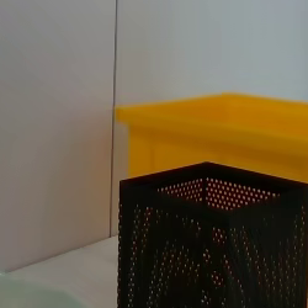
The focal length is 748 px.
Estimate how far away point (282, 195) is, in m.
0.354
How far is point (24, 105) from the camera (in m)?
0.529
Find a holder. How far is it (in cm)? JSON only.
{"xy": [216, 296], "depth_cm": 33.9}
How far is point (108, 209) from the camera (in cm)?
61.7
